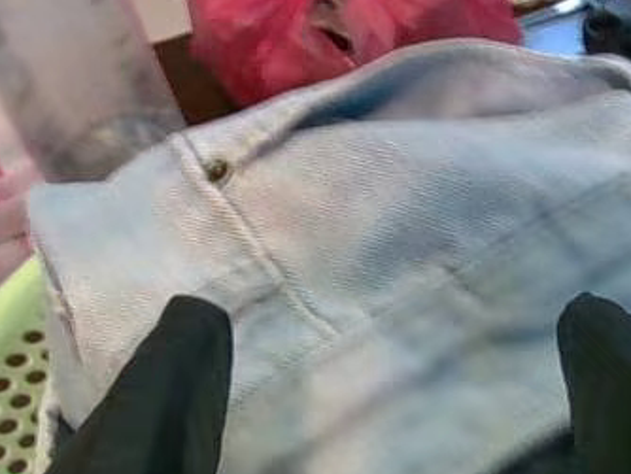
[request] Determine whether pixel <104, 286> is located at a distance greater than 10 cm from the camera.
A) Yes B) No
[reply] A) Yes
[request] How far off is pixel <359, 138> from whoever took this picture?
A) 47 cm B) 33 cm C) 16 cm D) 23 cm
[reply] C) 16 cm
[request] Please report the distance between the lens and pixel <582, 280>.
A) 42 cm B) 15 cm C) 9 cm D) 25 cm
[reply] B) 15 cm
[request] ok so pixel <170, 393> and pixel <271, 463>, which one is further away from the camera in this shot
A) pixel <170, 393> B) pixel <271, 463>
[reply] B) pixel <271, 463>
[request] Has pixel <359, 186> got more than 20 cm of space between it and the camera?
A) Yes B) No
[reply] B) No
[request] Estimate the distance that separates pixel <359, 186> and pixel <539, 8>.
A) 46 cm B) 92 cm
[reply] A) 46 cm
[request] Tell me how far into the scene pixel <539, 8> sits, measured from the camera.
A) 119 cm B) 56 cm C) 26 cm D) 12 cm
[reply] B) 56 cm
